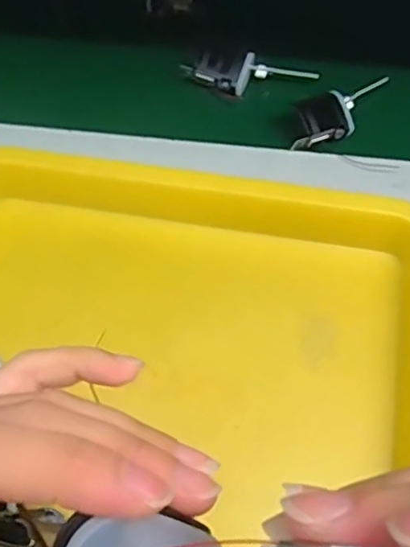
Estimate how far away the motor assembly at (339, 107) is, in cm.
45.9
